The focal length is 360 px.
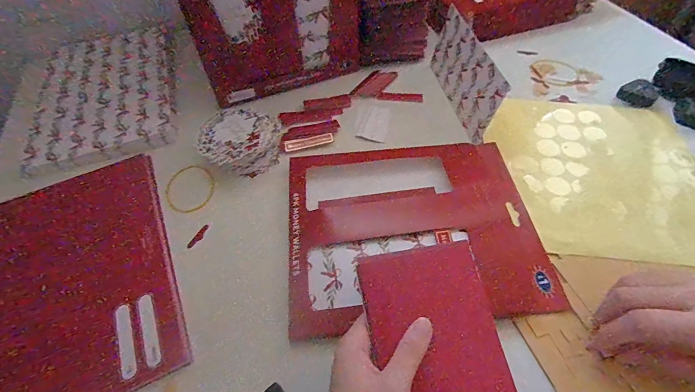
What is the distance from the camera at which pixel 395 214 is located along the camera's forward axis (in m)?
0.37

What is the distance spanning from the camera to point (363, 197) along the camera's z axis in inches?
15.21

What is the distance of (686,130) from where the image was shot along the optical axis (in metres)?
0.42

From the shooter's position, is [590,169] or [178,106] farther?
[178,106]

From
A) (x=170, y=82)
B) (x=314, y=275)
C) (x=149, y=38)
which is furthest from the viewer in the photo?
(x=149, y=38)

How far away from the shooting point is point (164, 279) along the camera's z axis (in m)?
0.33

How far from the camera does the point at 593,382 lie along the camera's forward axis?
27.4 centimetres

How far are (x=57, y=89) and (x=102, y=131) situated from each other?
129 mm

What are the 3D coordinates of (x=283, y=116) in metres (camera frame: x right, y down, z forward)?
(-0.082, -0.102, 0.468)

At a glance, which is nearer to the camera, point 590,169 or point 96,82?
point 590,169

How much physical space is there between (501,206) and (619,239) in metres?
0.11

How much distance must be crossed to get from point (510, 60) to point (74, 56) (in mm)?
637

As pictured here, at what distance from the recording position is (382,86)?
1.649ft

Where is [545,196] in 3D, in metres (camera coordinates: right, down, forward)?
(0.204, 0.001, 0.374)

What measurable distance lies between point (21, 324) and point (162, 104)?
1.089ft

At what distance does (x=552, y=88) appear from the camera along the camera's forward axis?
48.6 cm

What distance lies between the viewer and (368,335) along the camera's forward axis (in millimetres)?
260

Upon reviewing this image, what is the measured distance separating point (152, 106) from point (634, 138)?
595 mm

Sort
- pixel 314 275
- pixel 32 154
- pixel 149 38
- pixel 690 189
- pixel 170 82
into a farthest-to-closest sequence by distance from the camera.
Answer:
pixel 149 38 > pixel 170 82 > pixel 32 154 > pixel 690 189 > pixel 314 275

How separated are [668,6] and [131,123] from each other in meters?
1.49

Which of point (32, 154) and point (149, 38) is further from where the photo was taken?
point (149, 38)

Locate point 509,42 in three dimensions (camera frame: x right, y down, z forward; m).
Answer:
(0.246, -0.233, 0.552)

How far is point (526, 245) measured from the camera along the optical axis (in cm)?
34.2
